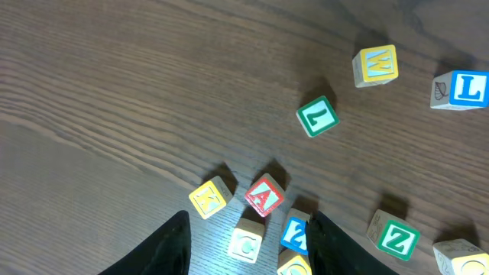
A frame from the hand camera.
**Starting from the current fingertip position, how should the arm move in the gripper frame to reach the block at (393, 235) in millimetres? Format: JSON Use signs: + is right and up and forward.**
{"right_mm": 134, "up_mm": -105, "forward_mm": 91}

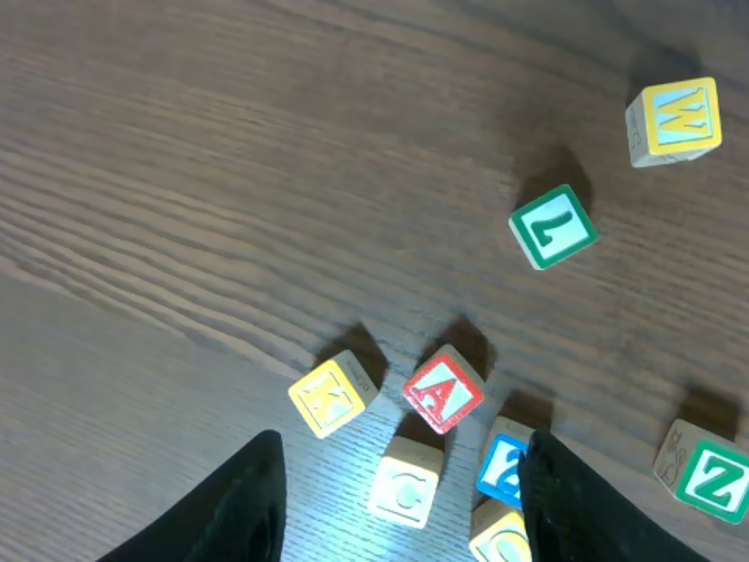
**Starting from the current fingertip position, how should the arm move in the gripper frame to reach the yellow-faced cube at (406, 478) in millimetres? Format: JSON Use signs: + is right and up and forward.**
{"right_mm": 4, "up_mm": -120, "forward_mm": 107}

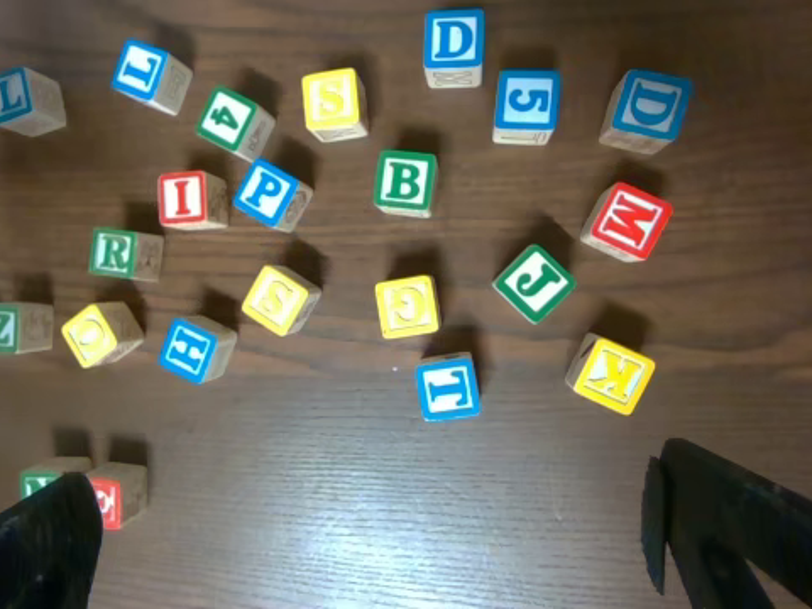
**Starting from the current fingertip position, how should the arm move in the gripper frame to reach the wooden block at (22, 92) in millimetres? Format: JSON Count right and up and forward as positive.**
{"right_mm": -210, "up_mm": 50, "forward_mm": 286}

